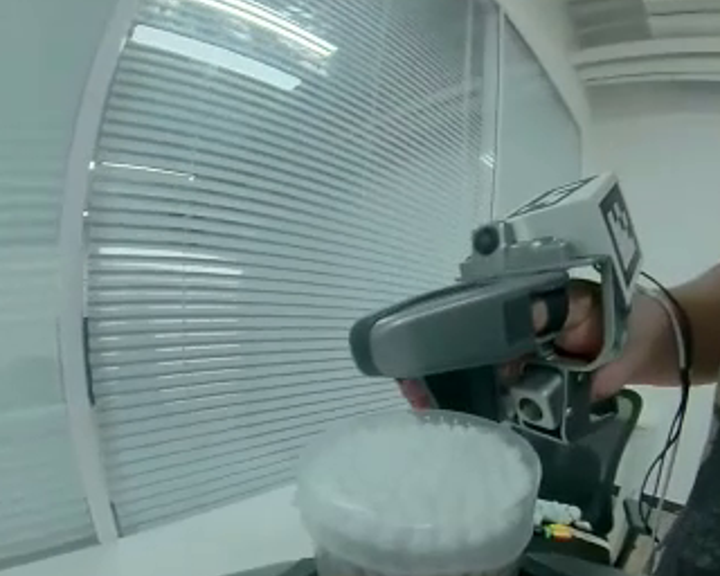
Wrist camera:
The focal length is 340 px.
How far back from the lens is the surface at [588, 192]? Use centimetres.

16.9 centimetres

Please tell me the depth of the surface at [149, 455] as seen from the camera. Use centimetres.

46.3 centimetres

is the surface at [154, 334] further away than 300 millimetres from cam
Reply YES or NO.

YES

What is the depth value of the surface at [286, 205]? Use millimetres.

659 millimetres

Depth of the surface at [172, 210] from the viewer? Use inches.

20.7 inches

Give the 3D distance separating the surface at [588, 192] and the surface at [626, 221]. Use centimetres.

4.0 centimetres

